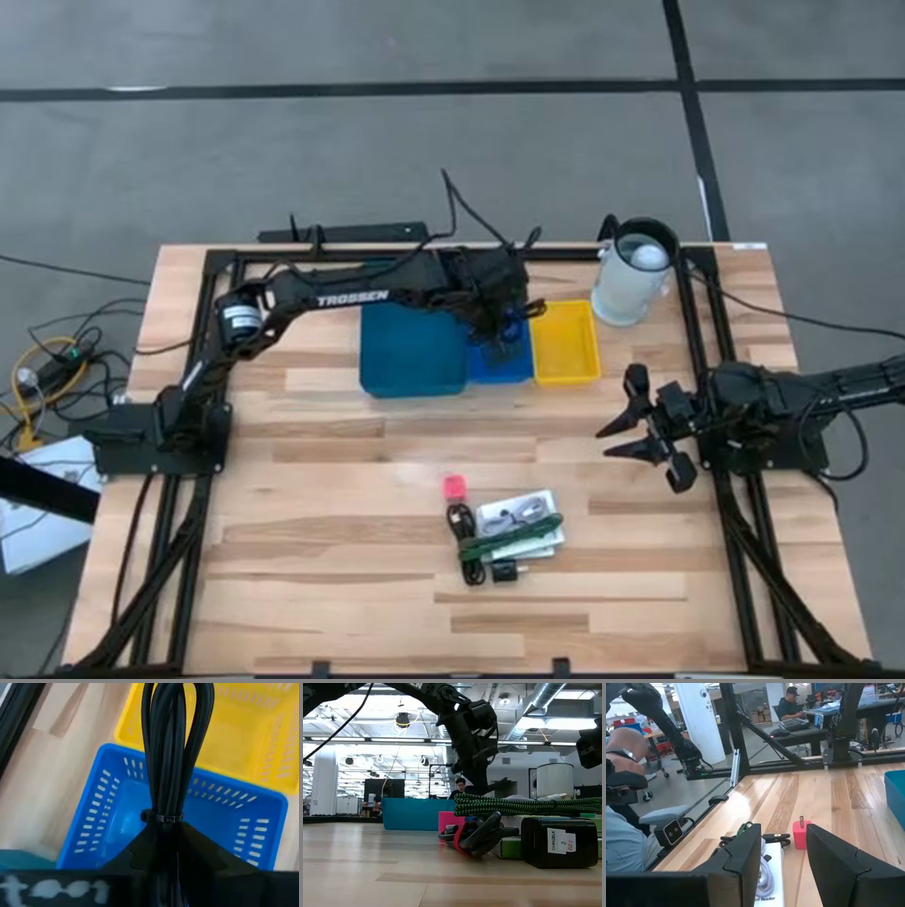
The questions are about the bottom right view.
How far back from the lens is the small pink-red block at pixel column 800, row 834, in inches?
About 13.4 inches
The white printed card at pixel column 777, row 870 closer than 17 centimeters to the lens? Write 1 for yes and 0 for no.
0
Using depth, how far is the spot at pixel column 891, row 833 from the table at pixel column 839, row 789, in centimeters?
About 21.3 centimeters
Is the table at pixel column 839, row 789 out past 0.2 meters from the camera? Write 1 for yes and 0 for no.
1
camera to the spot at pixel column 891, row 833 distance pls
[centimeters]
About 34.1 centimeters
